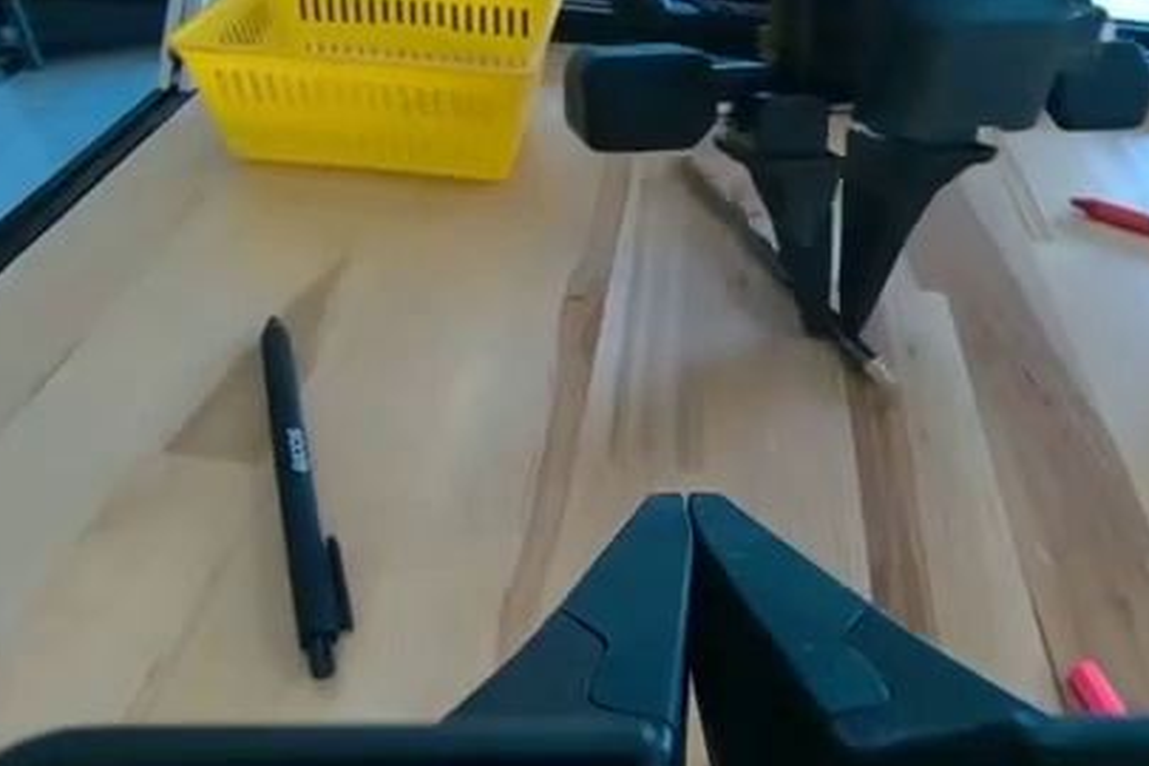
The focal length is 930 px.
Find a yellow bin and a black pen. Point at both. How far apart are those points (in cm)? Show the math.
Yellow bin: pixel (367, 69), depth ≈ 37.3 cm
Black pen: pixel (316, 565), depth ≈ 24.0 cm
Offset in the image plane ≈ 17.5 cm
Depth offset = 37.3 - 24.0 = 13.3 cm
Straight-line distance = √(offset in the image plane² + depth offset²) = √(17.5² + 13.3²) = 22.0 cm
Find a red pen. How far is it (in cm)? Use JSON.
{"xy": [1110, 214], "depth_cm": 41.1}
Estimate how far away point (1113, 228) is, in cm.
41.1
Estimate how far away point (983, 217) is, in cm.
41.1
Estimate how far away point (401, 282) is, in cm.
35.1
